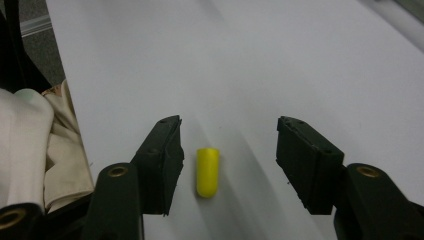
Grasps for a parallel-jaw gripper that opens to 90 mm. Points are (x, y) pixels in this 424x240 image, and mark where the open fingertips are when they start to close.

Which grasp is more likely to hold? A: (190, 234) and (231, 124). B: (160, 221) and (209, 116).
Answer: A

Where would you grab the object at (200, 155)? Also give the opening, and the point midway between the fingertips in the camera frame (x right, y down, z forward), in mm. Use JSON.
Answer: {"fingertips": [[178, 172], [237, 173]], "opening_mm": 33, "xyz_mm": [-2, 30, 121]}

